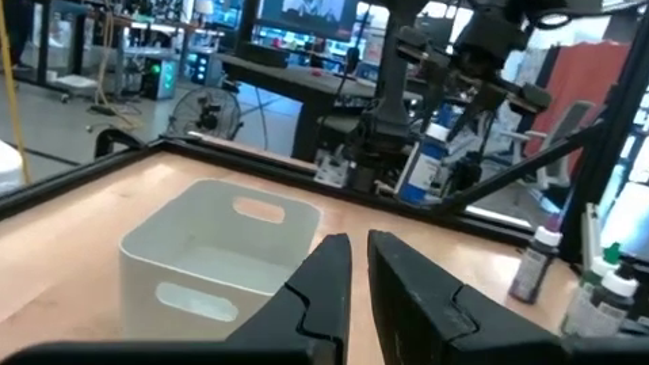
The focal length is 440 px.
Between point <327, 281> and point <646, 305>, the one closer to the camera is point <327, 281>.
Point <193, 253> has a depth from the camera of 18.6 inches.
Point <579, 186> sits 29.0 inches from the camera.
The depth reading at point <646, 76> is 25.9 inches.
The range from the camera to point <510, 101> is 19.0 inches.
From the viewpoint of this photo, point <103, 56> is 166.6 inches away.
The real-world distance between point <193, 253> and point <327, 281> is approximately 16.6 inches.
